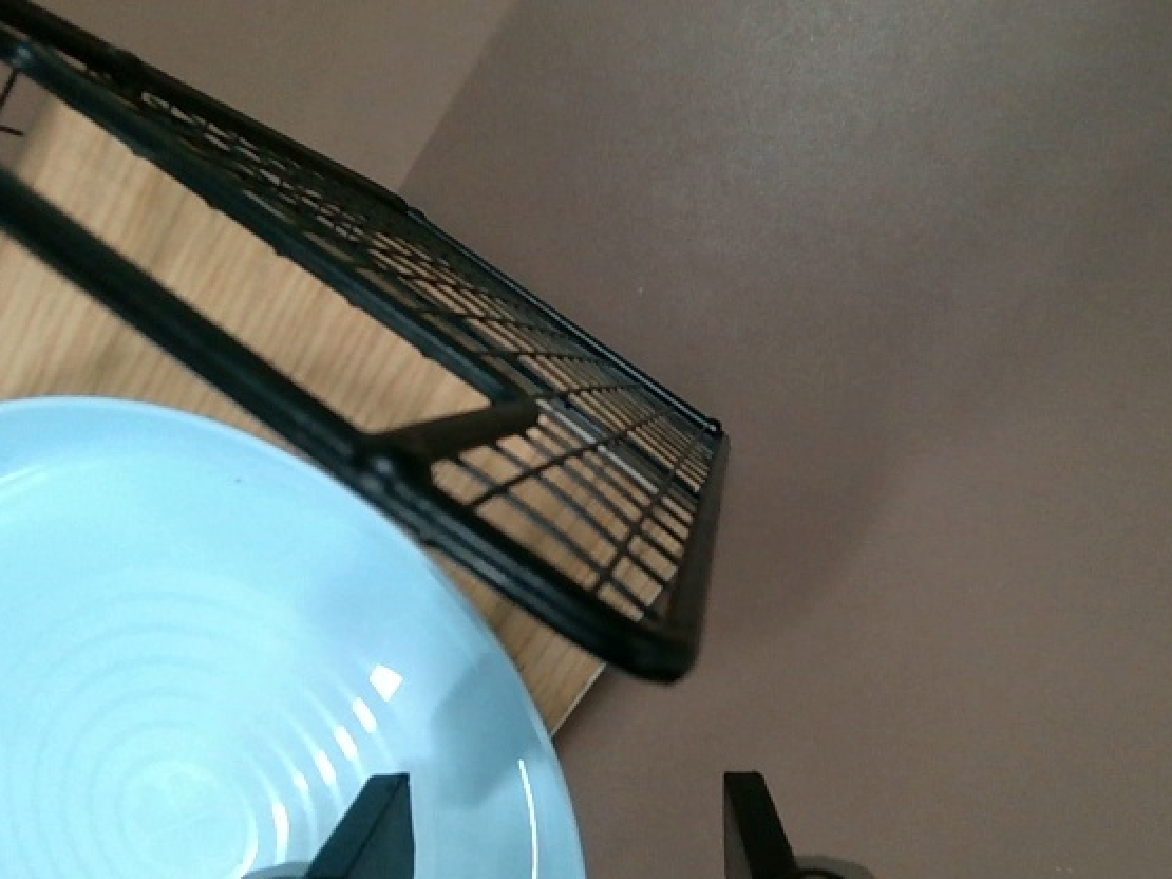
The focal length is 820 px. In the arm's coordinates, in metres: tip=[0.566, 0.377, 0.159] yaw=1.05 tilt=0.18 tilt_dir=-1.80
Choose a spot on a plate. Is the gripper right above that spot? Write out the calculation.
Plate: at (195, 639)
Going straight down, the gripper lands at: (566, 808)
Error right in the picture ≈ -0.075 m
Error up in the picture ≈ 0.034 m
Picture right, in the arm's axes = (cos(yaw), sin(yaw)) = (cos(1.05), sin(1.05)) = (0.498, 0.867)
Picture up, in the arm's axes = (-sin(yaw), cos(yaw)) = (-0.867, 0.498)
Move = error right * picture right + error up * picture up = -0.075 * (0.498, 0.867) + 0.034 * (-0.867, 0.498) = (-0.067, -0.048) m
Goal = tip + move = (0.566, 0.377) + (-0.067, -0.048) = (0.499, 0.329) m
Length of the move = sqrt((-0.067)^2 + (-0.048)^2) = 0.082 m
Lined up (within 0.02 m)? 0.082 >= 0.02, so no
